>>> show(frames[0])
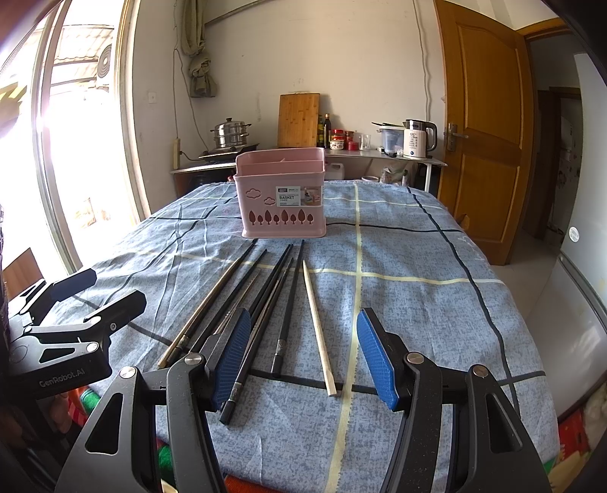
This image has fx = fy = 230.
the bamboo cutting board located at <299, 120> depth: 1520mm.
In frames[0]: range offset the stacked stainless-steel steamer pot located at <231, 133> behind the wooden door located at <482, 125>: 444mm.
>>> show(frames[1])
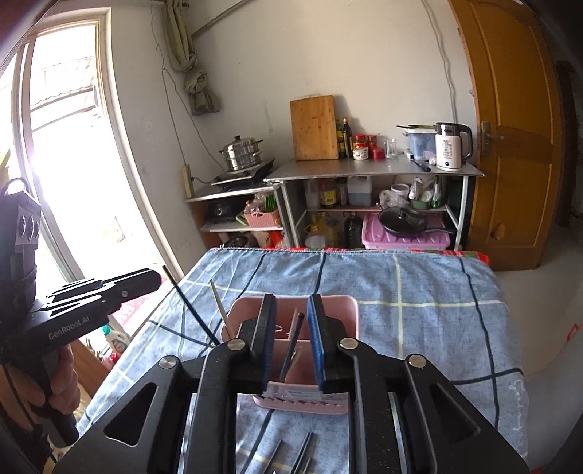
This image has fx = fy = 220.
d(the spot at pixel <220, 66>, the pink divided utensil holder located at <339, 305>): 1872mm.
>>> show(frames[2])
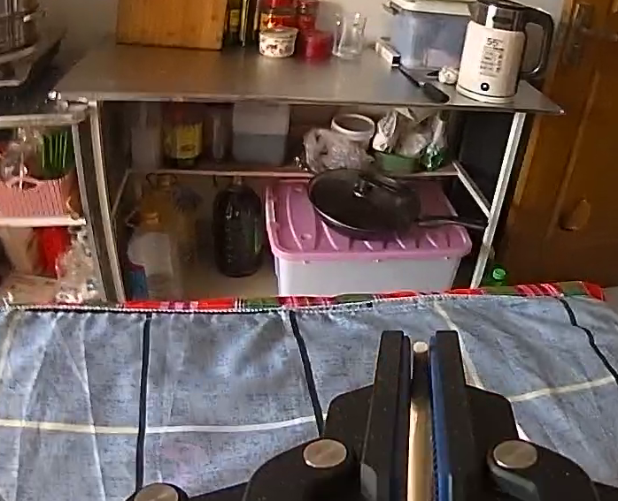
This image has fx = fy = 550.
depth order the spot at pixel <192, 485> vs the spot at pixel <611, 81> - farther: The spot at pixel <611, 81>.
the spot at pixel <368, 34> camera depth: 1496mm.
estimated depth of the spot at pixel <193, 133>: 1476mm.
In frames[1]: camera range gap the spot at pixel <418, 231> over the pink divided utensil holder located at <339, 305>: 845mm.
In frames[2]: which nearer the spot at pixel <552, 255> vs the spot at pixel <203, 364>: The spot at pixel <203, 364>.
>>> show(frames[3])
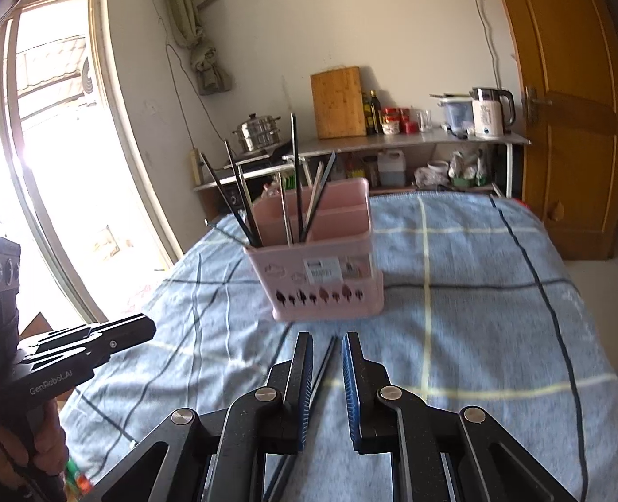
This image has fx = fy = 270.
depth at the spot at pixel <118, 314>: 1891mm.
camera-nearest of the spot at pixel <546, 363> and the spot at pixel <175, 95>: The spot at pixel <546, 363>.
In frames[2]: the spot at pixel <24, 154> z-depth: 1162mm.
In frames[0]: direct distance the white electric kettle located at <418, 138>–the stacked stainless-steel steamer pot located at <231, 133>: 1204mm.
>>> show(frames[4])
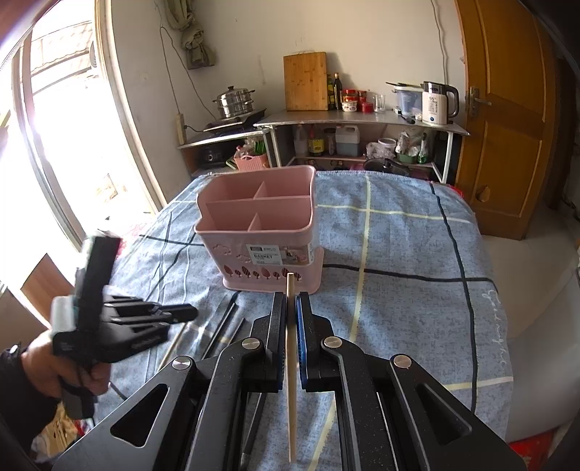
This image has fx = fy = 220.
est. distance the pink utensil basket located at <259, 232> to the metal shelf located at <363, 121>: 1037mm.
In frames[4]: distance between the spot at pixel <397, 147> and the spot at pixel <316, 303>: 1372mm.
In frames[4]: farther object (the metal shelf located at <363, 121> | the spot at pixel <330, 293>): The metal shelf located at <363, 121>.
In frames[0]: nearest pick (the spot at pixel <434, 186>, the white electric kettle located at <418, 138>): The white electric kettle located at <418, 138>.
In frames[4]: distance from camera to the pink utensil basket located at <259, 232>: 237mm.
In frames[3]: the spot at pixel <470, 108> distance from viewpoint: 1044mm.
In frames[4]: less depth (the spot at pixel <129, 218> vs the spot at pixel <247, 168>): The spot at pixel <247, 168>.
